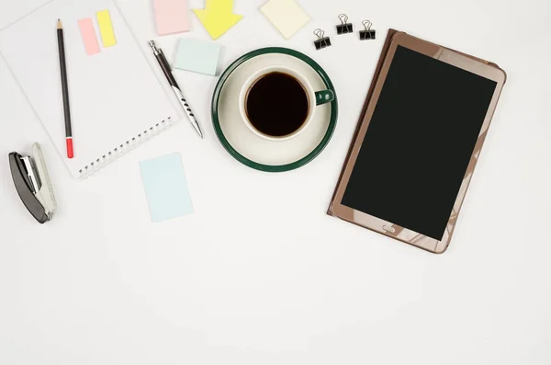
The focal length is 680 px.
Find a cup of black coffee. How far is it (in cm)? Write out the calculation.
Position in the image: (279, 103)
Opposite edges: (240, 107), (333, 97)
Span in the image = sqrt((333 - 240)**2 + (107 - 97)**2) = 94 px
Real span ~ 11.3 cm
Depth = focal length * real span / span in the image = 680 * 11.3 / 94 = 81.7 cm
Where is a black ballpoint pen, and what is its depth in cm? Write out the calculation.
Position in the image: (174, 85)
Opposite edges: (151, 40), (202, 137)
Span in the image = sqrt((202 - 151)**2 + (137 - 40)**2) = 110 px
Real span ~ 13.8 cm
Depth = focal length * real span / span in the image = 680 * 13.8 / 110 = 85.3 cm
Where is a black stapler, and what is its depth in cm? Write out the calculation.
Position in the image: (33, 183)
Opposite edges: (16, 152), (45, 222)
Span in the image = sqrt((45 - 16)**2 + (222 - 152)**2) = 76 px
Real span ~ 9.5 cm
Depth = focal length * real span / span in the image = 680 * 9.5 / 76 = 85.0 cm
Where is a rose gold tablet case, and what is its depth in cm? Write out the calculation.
Position in the image: (365, 123)
Opposite edges: (383, 233), (442, 48)
Span in the image = sqrt((442 - 383)**2 + (233 - 48)**2) = 194 px
Real span ~ 24.7 cm
Depth = focal length * real span / span in the image = 680 * 24.7 / 194 = 86.6 cm
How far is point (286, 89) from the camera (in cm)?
81.3
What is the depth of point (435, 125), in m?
0.862
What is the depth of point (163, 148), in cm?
86.3
